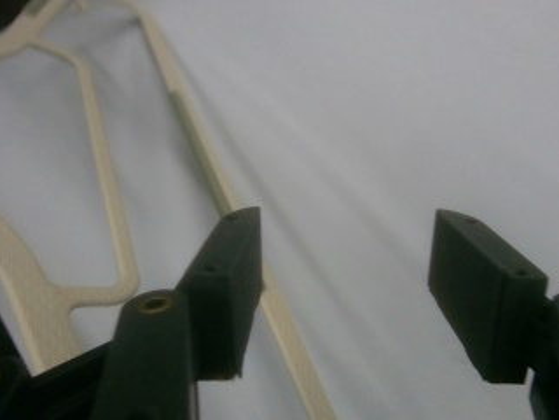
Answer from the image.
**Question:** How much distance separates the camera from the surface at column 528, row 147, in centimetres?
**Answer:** 22.9 centimetres

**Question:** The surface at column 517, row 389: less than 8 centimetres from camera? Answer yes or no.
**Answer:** no

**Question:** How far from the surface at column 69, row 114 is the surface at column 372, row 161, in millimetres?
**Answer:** 216 millimetres

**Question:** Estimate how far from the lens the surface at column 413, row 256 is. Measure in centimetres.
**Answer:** 20.9 centimetres

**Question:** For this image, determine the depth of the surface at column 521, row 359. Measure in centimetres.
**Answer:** 6.5 centimetres

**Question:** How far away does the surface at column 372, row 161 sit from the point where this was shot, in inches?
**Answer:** 9.4 inches

